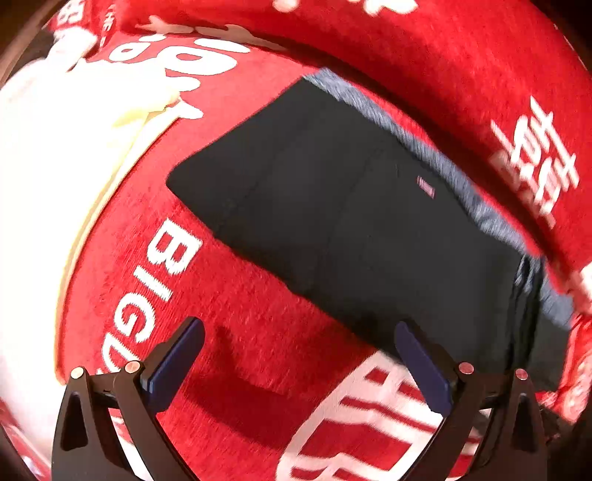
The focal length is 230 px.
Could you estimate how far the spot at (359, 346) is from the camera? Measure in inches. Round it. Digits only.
6
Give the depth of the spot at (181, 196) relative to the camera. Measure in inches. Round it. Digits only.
4
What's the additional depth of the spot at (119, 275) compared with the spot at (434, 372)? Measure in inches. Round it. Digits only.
2
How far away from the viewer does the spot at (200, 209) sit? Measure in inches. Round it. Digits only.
5
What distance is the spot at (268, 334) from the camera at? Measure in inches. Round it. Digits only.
5
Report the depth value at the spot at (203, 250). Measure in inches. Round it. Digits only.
5
